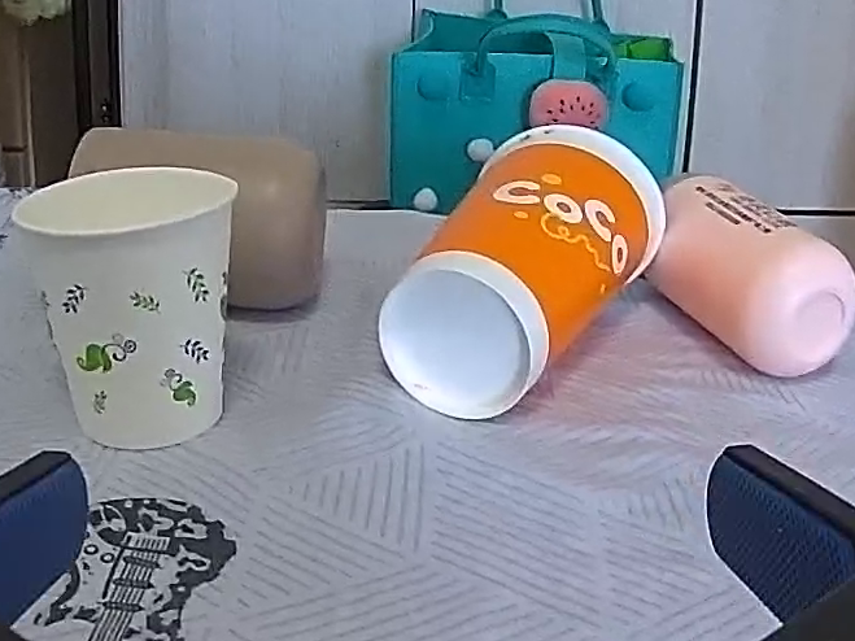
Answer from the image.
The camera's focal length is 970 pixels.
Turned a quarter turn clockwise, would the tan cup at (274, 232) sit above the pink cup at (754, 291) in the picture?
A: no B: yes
B
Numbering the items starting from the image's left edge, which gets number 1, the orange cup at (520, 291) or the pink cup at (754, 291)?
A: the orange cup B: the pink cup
A
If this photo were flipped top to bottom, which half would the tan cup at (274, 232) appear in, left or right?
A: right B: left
B
